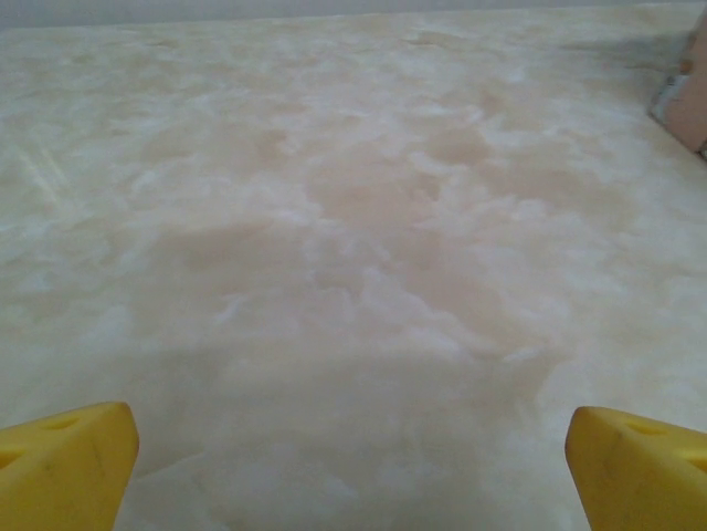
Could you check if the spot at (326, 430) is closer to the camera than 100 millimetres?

No.

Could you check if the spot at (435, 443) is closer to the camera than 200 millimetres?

Yes.

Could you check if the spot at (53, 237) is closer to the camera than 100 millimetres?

No.

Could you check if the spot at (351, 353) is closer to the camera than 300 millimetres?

Yes.

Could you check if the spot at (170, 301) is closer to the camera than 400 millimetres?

Yes.

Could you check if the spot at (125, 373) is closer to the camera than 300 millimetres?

Yes.

